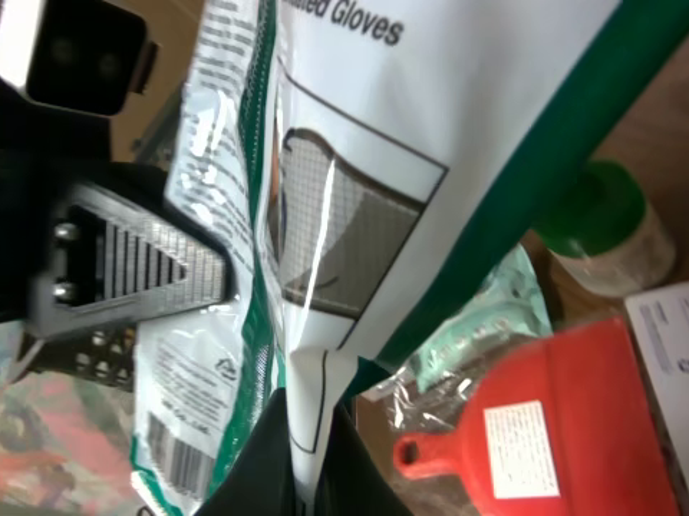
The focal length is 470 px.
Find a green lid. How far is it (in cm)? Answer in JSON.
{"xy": [596, 214], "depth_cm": 29.5}
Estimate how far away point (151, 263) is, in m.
0.141
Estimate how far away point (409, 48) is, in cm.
7.0
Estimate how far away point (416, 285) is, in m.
0.078
